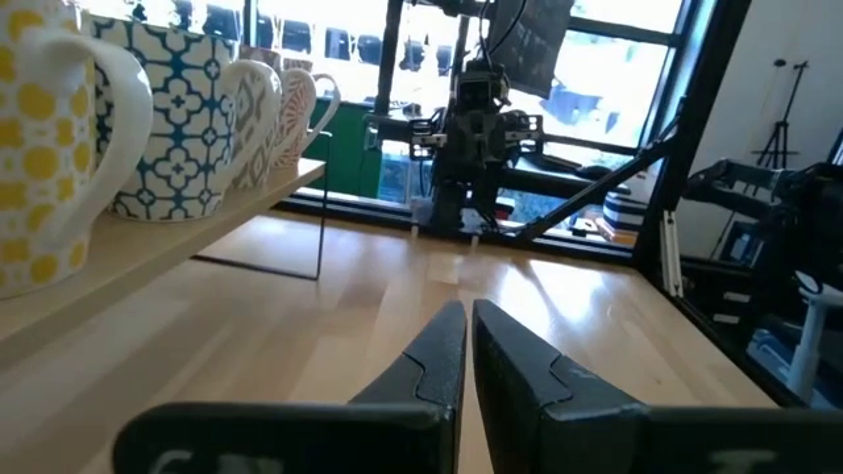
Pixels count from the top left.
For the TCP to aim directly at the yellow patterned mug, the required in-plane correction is 14.6 cm to the left and 1.9 cm up.
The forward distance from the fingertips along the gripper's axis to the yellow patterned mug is 5.6 cm.
